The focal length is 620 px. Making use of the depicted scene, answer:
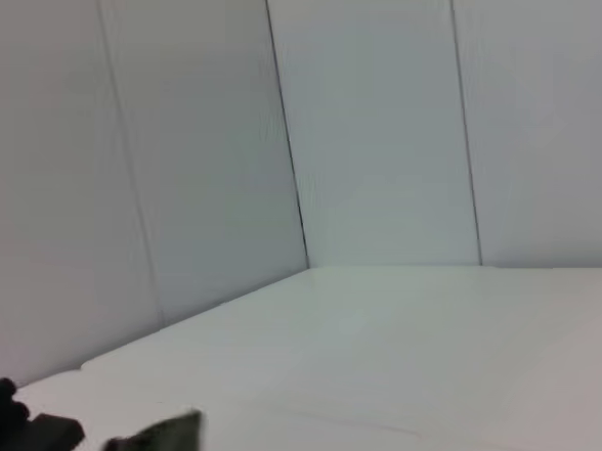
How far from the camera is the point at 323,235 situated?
1.333 metres

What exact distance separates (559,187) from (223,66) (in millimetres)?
650

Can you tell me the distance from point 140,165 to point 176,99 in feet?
0.483

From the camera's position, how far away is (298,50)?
1.275 m

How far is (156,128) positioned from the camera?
1088 mm

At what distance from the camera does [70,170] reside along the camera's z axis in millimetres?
963

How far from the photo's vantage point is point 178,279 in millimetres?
1119

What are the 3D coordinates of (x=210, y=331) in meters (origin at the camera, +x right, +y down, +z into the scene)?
(-0.147, 0.173, 1.006)

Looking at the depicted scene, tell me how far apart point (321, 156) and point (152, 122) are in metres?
0.370

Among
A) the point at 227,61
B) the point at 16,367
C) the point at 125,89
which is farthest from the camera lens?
the point at 227,61

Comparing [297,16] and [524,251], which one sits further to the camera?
[297,16]

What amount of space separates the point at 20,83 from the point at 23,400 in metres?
0.449

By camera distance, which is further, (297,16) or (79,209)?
(297,16)

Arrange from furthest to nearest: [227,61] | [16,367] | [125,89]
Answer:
[227,61], [125,89], [16,367]

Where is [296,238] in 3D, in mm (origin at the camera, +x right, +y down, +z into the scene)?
(-10, 29, 1352)

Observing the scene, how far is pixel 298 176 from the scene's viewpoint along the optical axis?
4.406 ft

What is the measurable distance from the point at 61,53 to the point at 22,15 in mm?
75

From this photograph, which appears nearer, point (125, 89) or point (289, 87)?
point (125, 89)

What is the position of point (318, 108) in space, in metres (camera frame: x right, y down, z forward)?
(0.037, -0.240, 1.272)

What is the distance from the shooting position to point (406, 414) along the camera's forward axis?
0.584 metres

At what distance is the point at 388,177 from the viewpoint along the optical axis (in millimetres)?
1199

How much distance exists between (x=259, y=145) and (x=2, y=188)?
0.529 m

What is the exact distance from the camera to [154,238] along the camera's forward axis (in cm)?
107.9
